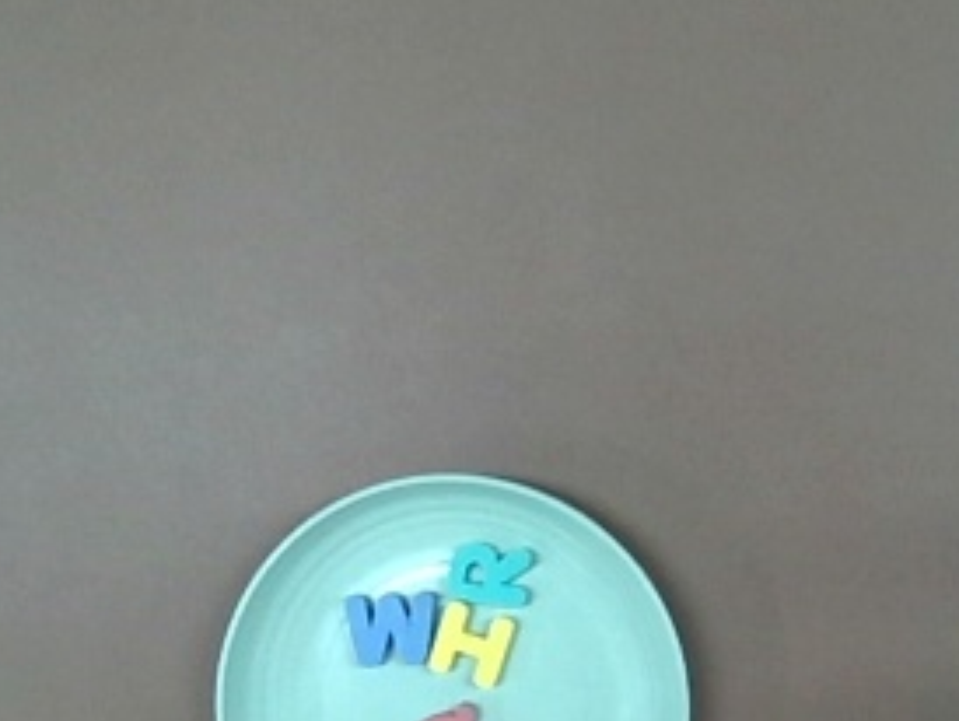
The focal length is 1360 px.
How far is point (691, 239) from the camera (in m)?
0.576
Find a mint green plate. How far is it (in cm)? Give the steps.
Pixel: (586, 712)
Opposite edges: (218, 710), (687, 710)
Apparent size = 687 - 218 = 469 px
Real size ~ 20.0 cm
Distance = focal length * real size / apparent size = 1360 * 20.0 / 469 = 58.0 cm
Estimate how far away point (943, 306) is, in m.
0.574
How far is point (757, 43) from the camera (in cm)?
56.8
